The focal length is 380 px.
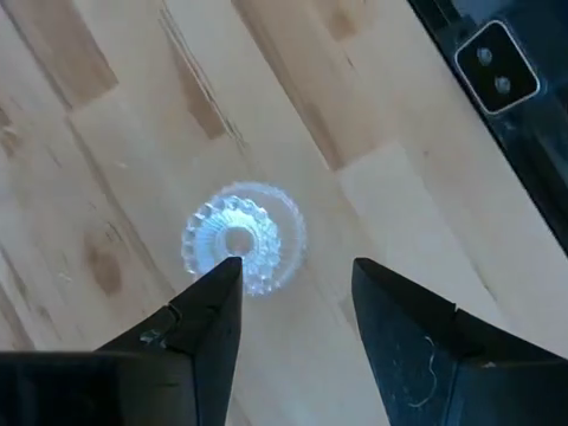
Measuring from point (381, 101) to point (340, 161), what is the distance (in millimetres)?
46

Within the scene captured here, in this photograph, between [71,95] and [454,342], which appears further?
[71,95]

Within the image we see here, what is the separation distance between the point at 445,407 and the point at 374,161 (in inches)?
7.60

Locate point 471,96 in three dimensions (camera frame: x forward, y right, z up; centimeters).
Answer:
(24.5, 11.7, 7.3)

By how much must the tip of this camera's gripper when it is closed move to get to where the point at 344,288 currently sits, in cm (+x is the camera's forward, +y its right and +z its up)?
(13.0, 3.3, -2.7)

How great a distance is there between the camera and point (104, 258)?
0.786ft

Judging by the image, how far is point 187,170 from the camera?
0.24 m

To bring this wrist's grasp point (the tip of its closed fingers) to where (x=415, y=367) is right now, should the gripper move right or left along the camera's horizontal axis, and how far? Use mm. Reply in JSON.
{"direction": "right", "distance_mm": 20}

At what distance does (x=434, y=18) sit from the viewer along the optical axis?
0.25 meters

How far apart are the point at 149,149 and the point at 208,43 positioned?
7.9cm

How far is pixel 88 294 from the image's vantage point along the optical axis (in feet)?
0.78

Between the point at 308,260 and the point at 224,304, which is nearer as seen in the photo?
the point at 224,304

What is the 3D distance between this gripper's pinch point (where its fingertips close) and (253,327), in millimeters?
141

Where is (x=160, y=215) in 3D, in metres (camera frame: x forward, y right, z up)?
(0.241, -0.079, -0.002)

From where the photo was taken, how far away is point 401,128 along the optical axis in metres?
0.24

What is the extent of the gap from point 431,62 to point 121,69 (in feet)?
0.65

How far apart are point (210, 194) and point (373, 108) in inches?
4.58

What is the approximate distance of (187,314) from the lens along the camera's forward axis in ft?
0.23

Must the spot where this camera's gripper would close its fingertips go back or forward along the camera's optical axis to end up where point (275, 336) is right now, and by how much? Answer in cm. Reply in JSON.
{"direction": "forward", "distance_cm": 12.9}

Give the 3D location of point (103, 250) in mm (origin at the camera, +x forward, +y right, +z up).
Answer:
(240, -116, -24)

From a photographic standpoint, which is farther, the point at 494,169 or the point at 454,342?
the point at 494,169

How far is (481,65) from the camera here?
21.7 centimetres

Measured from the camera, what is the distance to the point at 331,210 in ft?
0.79

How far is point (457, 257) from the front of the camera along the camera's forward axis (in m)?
0.24

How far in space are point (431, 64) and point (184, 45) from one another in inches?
6.22
